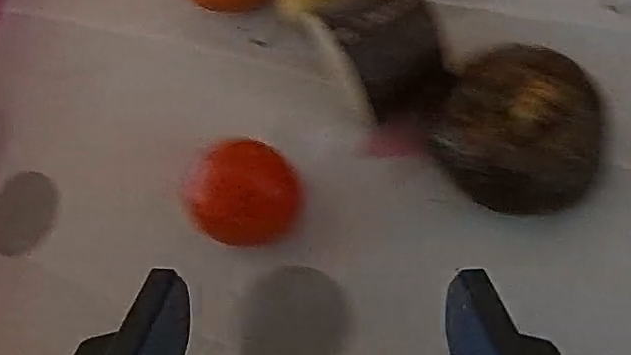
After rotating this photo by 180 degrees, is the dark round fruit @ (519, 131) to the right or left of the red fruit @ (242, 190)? left
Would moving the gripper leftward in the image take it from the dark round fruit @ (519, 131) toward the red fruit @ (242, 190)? yes
